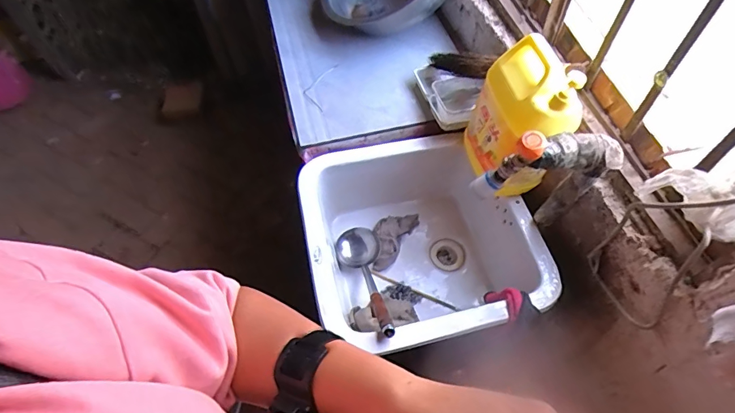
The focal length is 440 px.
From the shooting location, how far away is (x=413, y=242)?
3.514 feet

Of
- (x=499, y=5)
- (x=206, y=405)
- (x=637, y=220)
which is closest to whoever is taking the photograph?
(x=206, y=405)

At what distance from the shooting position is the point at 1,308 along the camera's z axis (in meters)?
0.190

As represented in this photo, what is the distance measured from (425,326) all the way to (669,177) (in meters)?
0.450

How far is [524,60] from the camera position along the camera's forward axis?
2.631 ft

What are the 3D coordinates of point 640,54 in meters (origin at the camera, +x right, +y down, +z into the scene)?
(0.487, -0.272, 0.779)

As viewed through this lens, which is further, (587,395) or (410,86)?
(410,86)

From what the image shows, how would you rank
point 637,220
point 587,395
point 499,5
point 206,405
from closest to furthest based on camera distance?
point 206,405, point 637,220, point 587,395, point 499,5

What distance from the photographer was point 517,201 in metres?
0.932

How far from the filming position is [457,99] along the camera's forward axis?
1.056 metres

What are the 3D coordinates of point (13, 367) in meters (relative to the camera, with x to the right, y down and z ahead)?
(-0.148, 0.067, 0.183)

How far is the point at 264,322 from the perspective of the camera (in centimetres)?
35.1

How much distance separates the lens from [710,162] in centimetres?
62.7

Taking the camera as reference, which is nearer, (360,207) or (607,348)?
(607,348)

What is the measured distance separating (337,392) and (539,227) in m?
0.716

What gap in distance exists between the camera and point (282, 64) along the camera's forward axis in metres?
1.124

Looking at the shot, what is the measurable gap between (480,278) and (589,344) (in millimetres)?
256

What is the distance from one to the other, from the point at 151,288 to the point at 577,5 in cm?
89.8

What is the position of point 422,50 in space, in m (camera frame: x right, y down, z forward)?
(0.152, -0.430, 1.207)

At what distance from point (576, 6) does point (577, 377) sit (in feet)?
2.484

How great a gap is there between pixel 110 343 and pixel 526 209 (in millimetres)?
854

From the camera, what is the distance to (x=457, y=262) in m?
1.053

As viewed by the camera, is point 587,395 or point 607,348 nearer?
point 607,348
